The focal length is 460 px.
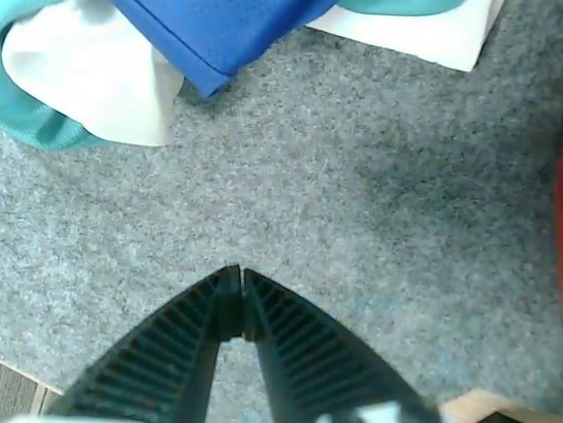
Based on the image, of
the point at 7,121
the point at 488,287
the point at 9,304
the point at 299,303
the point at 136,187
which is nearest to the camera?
the point at 299,303

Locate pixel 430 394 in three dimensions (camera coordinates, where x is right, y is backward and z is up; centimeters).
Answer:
(5.9, -18.8, -7.2)

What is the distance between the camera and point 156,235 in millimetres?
205

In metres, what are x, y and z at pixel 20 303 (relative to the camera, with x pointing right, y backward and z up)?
(-0.127, -0.224, -0.045)

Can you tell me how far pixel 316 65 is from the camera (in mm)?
178

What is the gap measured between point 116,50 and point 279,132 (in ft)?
0.249

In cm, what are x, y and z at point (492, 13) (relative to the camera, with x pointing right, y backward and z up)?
(7.1, -15.8, 6.7)

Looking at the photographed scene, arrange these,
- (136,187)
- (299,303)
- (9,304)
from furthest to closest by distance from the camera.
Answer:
(9,304) > (136,187) > (299,303)

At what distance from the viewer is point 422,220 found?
0.179 metres

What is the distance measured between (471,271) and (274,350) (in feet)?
0.353

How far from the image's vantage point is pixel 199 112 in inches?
7.53

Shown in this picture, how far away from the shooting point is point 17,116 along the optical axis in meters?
0.154

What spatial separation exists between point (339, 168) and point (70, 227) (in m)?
0.126

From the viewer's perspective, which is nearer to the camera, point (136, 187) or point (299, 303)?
point (299, 303)

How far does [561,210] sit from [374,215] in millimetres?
64

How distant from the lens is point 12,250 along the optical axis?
0.221 m

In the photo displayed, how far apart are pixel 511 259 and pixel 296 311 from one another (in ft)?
0.338

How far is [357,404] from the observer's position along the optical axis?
0.270 feet

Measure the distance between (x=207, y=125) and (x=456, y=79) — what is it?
0.318 feet

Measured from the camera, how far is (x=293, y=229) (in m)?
0.191

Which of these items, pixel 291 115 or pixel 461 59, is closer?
pixel 461 59

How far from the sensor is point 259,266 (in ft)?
0.645

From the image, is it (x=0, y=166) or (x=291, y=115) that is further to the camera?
(x=0, y=166)
